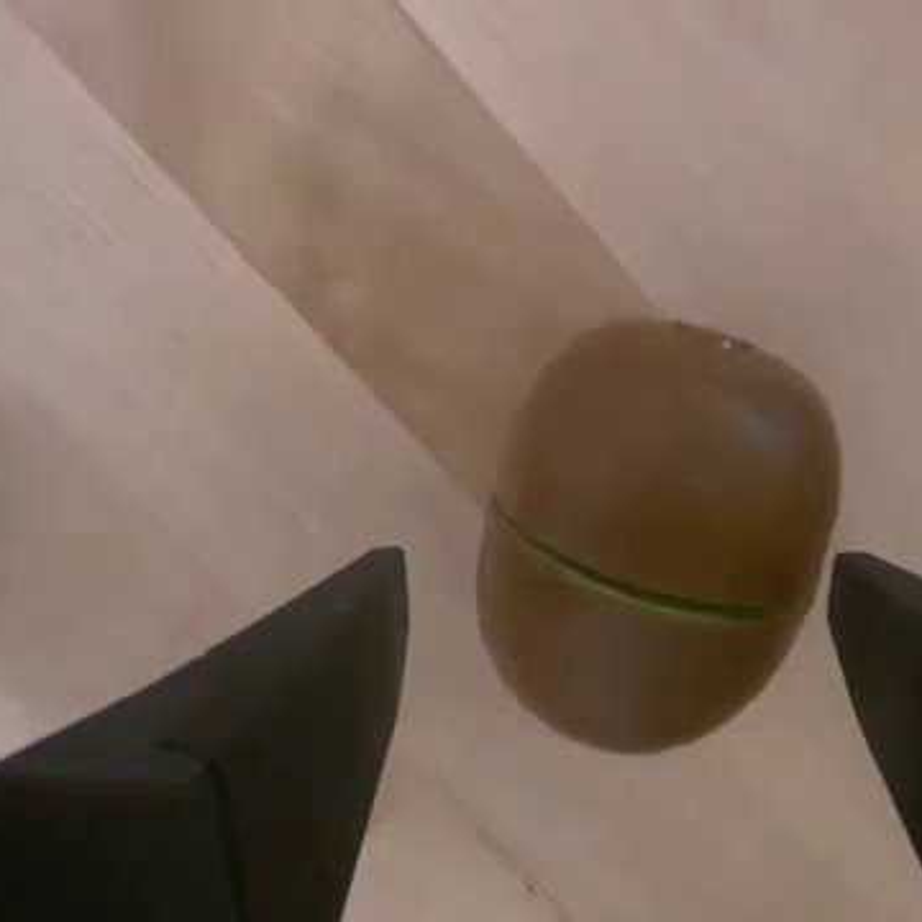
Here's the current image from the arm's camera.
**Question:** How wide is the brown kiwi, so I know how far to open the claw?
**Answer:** 4.6 cm

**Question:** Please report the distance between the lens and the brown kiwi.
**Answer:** 10.7 cm

